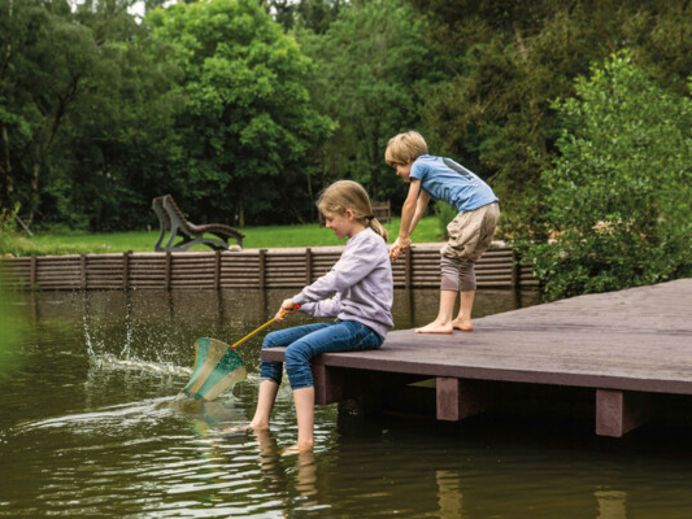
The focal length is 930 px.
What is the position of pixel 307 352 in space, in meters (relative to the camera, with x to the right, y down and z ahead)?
(-0.24, 0.58, 5.82)

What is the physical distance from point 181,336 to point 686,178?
905cm

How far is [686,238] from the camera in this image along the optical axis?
1575 centimetres

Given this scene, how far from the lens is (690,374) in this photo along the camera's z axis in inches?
200

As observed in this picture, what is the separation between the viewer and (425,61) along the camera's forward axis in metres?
55.4

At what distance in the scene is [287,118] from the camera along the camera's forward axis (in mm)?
56040

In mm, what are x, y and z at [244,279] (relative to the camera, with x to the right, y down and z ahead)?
(-2638, 524, 24357)

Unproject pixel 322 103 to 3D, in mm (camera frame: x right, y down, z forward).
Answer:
(-1450, -9713, 57987)

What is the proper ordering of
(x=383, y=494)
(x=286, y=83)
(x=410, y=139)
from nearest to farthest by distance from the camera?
(x=383, y=494) → (x=410, y=139) → (x=286, y=83)

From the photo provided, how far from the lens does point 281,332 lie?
20.3 feet

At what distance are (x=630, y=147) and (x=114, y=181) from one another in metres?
40.8

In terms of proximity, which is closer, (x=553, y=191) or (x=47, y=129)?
(x=553, y=191)

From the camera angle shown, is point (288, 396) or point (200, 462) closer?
point (200, 462)

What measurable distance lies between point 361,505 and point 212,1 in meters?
54.3

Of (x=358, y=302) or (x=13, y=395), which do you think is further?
(x=13, y=395)

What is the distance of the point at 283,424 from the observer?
258 inches

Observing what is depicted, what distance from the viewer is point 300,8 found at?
68.8m

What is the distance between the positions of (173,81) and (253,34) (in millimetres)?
9291

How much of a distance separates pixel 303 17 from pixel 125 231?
2462 cm

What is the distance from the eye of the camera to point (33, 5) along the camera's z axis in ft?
133

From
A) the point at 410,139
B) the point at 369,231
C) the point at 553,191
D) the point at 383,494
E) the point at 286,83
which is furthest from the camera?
the point at 286,83

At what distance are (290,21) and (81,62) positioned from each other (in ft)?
96.1

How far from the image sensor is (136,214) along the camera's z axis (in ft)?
177
